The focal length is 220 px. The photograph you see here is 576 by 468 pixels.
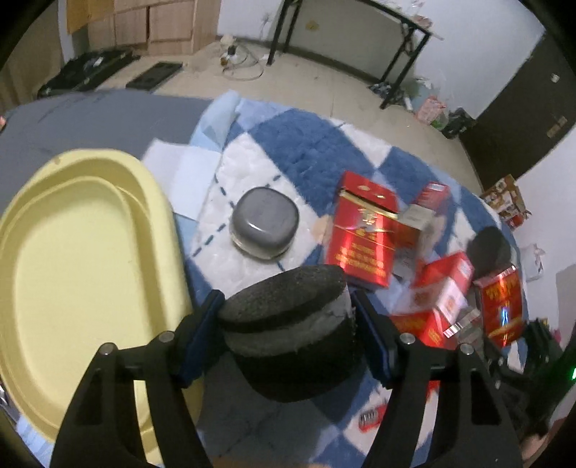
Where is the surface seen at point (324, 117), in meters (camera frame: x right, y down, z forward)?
(0.049, -0.148, 0.240)

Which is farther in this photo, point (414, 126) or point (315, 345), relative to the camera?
point (414, 126)

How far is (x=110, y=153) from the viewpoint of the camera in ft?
0.447

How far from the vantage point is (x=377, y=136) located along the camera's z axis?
1.146 m

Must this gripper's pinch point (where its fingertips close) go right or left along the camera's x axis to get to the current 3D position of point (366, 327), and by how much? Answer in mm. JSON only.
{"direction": "right", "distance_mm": 36}

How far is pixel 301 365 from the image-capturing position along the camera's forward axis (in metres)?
0.080

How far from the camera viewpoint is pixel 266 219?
14.7 centimetres

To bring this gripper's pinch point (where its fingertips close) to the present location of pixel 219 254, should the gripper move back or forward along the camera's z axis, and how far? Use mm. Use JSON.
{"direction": "forward", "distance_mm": 35}

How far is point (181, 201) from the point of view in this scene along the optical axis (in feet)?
0.555

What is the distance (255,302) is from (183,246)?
96mm

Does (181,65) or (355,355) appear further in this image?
(181,65)

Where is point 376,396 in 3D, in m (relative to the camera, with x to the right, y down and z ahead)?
(0.085, 0.145, 0.154)

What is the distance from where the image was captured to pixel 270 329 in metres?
0.082

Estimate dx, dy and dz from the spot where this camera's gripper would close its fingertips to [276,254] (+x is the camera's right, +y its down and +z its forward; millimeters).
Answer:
(-5, -24, 25)

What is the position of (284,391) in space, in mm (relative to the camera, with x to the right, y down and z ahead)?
(0, 70, 85)

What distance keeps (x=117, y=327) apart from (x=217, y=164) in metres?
0.160

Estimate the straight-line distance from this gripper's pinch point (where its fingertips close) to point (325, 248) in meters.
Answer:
0.056

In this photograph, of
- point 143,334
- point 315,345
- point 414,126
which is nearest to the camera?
point 315,345

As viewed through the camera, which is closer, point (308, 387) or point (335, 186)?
point (308, 387)

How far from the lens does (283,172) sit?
19.8cm

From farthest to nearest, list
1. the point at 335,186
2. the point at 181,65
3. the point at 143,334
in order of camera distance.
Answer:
the point at 181,65 > the point at 335,186 > the point at 143,334

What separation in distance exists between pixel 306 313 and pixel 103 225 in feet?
0.571

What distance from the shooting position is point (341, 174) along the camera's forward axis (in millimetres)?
212

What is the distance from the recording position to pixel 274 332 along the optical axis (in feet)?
0.268

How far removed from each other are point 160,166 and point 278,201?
0.120m

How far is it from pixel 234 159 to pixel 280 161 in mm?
42

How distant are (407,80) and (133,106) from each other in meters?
2.120
